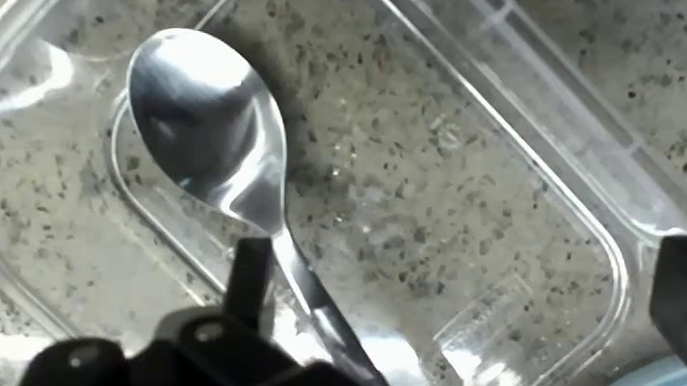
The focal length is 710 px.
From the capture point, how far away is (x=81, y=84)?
8.36 inches

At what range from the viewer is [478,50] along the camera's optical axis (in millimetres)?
208

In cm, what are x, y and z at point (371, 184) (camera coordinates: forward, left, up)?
(21.5, -0.8, 0.3)

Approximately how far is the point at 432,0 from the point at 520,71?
3.3cm

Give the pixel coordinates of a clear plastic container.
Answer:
(554, 75)

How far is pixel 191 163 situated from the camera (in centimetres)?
20.6

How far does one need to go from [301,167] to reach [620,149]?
0.10m

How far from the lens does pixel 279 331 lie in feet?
0.73

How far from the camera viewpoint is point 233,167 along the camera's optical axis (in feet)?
0.68

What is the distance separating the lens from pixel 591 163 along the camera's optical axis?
21.2 centimetres

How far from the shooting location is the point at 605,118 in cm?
21.0

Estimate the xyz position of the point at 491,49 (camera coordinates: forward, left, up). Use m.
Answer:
(0.207, -0.043, 0.042)

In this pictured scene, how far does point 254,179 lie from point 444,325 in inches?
2.95

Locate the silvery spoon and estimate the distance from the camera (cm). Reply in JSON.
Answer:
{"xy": [207, 115], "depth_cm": 20.4}

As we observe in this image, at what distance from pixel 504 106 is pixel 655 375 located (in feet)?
0.31

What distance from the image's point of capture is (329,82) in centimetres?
21.0
